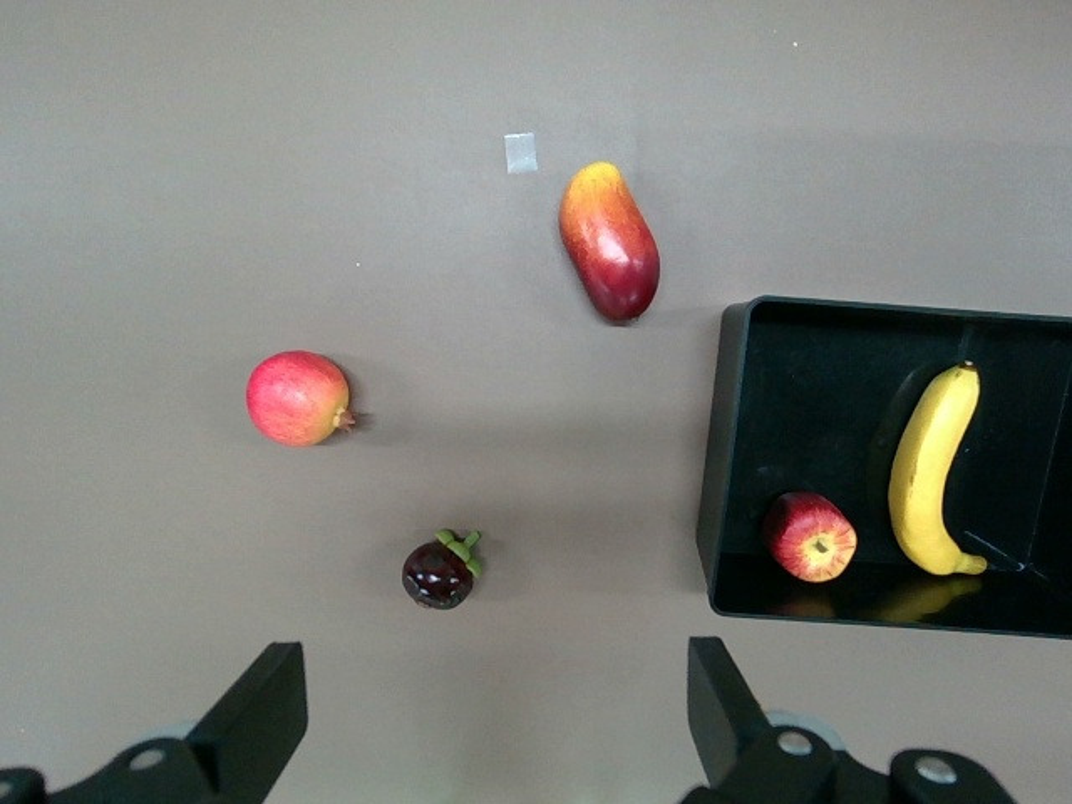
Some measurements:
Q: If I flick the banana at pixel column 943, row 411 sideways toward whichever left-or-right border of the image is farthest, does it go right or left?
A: Left
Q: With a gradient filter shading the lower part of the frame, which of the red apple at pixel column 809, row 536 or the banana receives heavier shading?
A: The red apple
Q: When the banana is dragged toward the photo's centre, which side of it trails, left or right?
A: Right
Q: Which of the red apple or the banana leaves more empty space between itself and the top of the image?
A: The red apple
